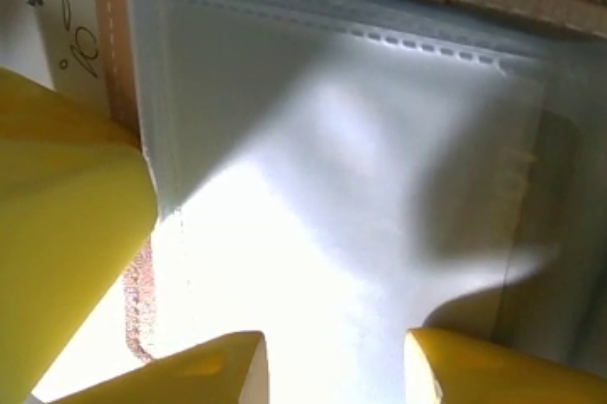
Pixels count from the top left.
Query: how much further forward from fingertips to the pale pocket at (347,131)
Report lengths in cm. Leave out the unit.
Result: 0.9
Query: Distance and direction, both horizontal and vertical, from the gripper's aim to the pale pocket at (347,131)? Report lengths in cm. Leave out the unit. Positive means right and down.
Result: +0.1, -3.2
